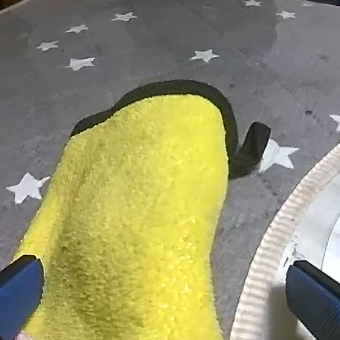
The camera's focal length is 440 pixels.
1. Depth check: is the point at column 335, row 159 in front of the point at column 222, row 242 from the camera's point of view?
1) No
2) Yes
1
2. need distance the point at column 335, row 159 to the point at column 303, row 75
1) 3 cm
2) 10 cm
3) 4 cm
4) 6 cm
2
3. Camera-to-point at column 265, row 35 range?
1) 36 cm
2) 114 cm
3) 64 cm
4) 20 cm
1
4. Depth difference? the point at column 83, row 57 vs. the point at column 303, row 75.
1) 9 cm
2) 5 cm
2
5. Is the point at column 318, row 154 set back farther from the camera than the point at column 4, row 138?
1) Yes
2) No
2
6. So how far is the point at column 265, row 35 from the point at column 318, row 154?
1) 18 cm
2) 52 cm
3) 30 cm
1
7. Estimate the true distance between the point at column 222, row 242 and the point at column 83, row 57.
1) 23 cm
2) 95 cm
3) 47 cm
1
